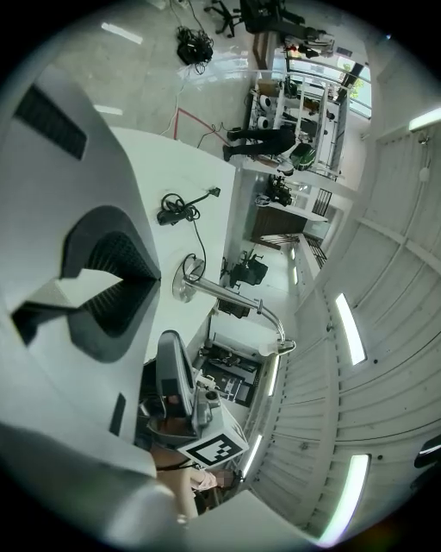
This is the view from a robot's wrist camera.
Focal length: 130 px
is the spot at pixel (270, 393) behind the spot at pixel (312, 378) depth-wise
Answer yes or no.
Yes

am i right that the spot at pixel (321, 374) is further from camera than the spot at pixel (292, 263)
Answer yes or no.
No

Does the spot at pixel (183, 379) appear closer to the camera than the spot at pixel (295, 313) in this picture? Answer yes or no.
Yes

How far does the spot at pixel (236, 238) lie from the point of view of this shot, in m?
Approximately 3.43 m

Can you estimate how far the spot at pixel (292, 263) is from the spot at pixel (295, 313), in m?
Approximately 2.08 m

